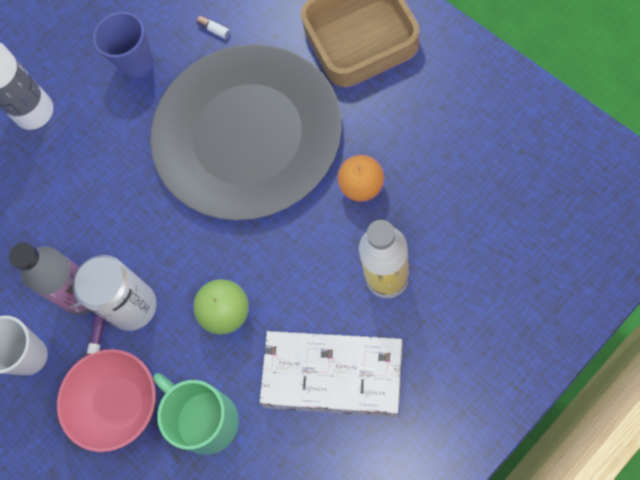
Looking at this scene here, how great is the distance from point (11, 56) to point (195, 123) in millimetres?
253

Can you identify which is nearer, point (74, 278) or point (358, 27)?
point (74, 278)

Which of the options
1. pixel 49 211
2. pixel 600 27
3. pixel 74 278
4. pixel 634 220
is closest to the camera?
pixel 74 278

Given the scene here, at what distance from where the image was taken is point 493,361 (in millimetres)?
1013

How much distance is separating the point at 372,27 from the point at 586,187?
37.2cm

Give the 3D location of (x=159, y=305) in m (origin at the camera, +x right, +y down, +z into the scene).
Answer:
(-0.209, 0.085, 1.087)

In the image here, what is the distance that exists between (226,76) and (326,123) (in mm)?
165

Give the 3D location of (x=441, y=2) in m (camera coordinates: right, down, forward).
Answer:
(0.172, -0.337, 1.185)

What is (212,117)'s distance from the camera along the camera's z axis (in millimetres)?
1163

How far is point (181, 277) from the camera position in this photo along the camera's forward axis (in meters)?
1.096

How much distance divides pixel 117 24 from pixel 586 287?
723 millimetres

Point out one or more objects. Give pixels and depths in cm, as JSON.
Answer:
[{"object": "box", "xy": [332, 374], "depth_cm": 99.0}, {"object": "bowl", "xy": [106, 400], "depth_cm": 105.0}]

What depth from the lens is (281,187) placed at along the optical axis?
1109mm

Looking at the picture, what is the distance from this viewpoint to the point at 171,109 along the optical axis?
45.81 inches

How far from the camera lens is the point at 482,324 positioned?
3.378 ft

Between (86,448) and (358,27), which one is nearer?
(86,448)

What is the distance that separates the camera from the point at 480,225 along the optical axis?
107.1 cm

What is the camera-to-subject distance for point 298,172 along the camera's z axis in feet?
3.654
